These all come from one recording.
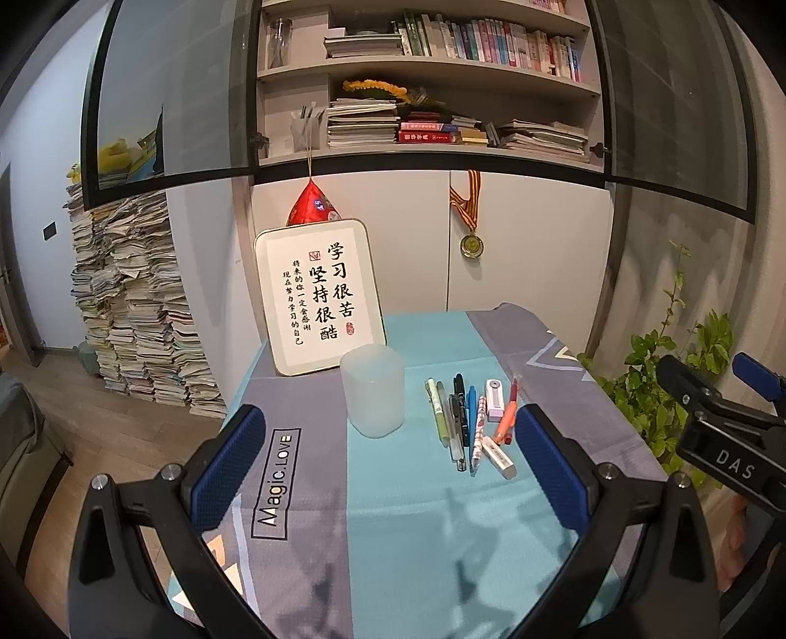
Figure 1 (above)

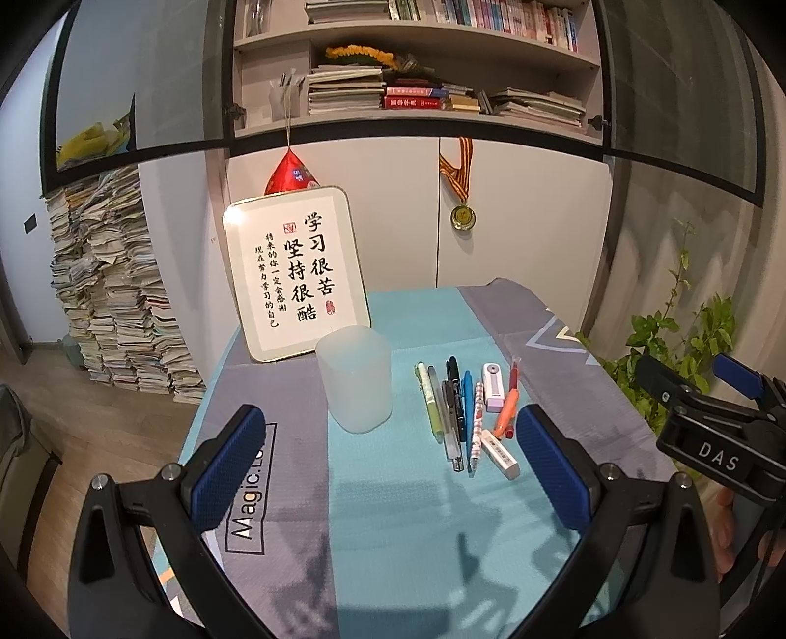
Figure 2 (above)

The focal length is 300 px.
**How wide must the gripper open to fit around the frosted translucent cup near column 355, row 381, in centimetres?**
7.1

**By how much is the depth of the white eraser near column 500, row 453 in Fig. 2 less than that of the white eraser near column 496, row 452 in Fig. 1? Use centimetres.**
4.2

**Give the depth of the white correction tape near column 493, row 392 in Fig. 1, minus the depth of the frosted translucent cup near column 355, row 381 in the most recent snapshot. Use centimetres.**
13.2

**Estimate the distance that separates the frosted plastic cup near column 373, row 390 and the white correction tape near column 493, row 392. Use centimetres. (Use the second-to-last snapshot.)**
18.6

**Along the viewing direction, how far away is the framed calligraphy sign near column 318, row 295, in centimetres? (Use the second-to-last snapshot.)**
48.2

